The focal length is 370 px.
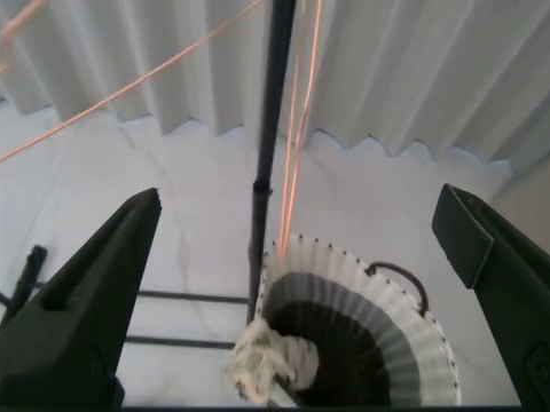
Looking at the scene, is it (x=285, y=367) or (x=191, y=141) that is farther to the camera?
(x=191, y=141)

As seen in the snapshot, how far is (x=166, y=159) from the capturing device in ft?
4.77

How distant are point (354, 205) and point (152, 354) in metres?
0.87

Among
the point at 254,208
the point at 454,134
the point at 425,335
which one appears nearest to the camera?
the point at 254,208

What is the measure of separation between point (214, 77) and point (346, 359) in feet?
3.20

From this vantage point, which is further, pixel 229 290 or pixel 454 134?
pixel 454 134

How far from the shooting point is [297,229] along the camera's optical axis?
4.422 feet

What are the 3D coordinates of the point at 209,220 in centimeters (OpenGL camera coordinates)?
(-23.7, -5.1, -133.8)

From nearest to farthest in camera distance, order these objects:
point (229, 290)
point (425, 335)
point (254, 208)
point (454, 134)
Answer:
point (254, 208)
point (425, 335)
point (229, 290)
point (454, 134)

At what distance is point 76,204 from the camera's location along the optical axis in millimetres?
1314

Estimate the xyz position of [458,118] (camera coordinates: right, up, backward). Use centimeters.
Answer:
(67.5, 32.2, -136.4)

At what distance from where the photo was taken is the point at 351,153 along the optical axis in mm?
1535

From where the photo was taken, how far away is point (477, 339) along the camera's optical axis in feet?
3.95

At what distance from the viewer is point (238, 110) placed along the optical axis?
1436 millimetres

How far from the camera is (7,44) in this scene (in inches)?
45.20

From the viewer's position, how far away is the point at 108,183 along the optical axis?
4.504ft

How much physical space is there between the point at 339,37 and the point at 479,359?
109.8 centimetres

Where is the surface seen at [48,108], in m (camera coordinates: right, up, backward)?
(-0.919, 0.399, -1.486)

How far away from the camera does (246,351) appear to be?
25.70 inches

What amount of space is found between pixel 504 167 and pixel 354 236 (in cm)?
75.9

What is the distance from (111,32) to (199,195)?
1.993 ft

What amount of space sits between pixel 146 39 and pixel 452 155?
126.3 centimetres

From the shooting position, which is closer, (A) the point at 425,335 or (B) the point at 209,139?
(A) the point at 425,335
